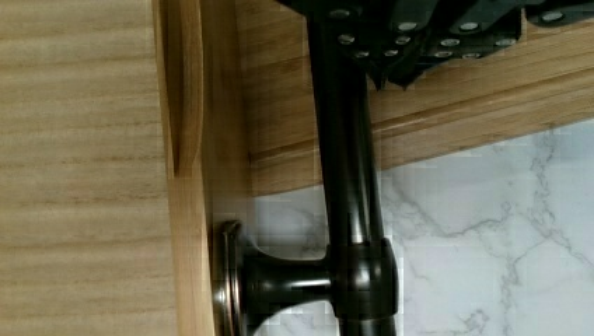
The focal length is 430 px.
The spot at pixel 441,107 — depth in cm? 23.5 cm, roughly.
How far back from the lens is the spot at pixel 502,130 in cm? Approximately 23.4 cm.
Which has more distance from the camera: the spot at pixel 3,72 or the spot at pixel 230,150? the spot at pixel 3,72
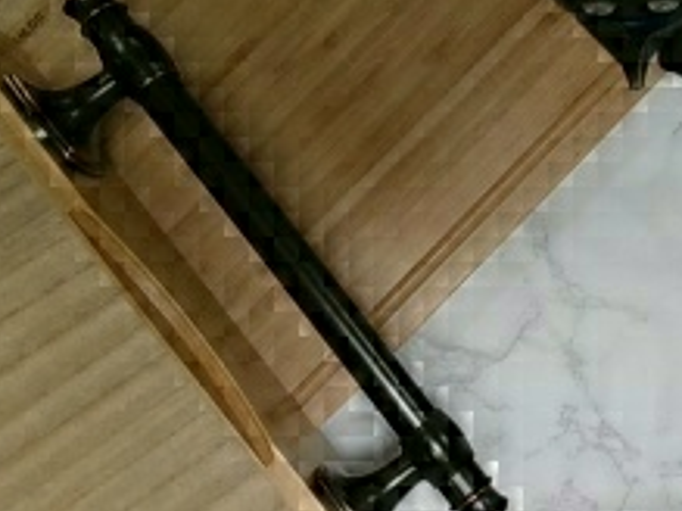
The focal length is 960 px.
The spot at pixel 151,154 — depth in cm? 53.3 cm, roughly.
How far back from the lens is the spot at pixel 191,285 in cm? Approximately 50.4 cm.
